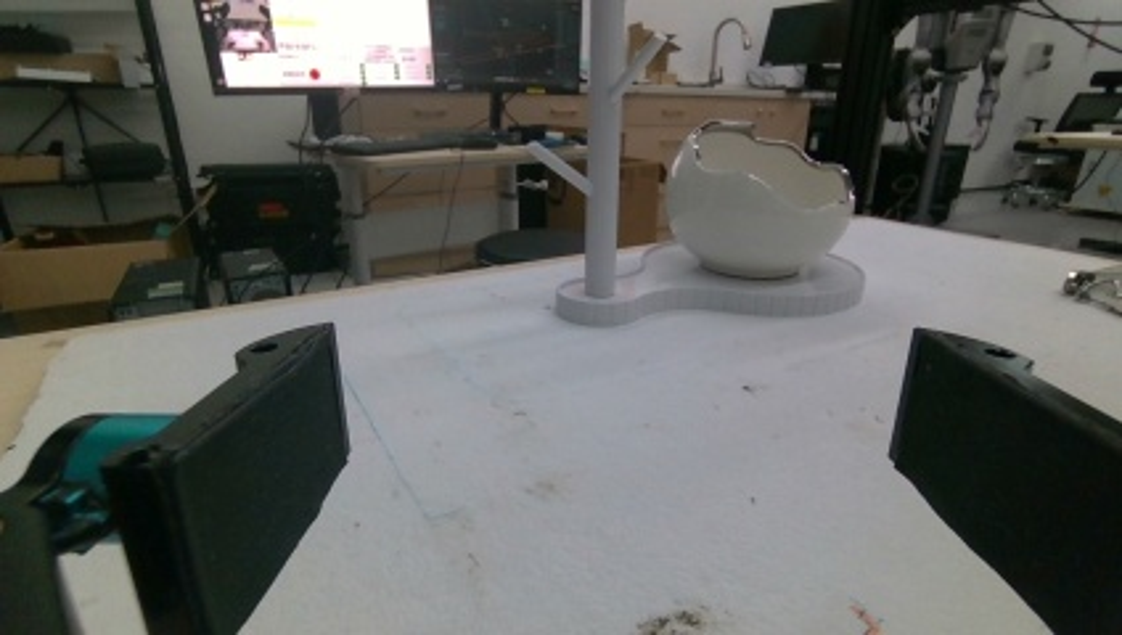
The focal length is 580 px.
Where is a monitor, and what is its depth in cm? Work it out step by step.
Position in the image: (289, 46)
Edge pixels: (205, 47), (430, 47)
Size in the image = 430 − 205 = 225 px
Real size ≈ 57.9 cm
Depth = focal length × real size ÷ size in the image = 580 × 57.9 ÷ 225 = 149.3 cm
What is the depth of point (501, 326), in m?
0.365
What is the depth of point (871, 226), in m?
0.668
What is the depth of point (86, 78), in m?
2.170
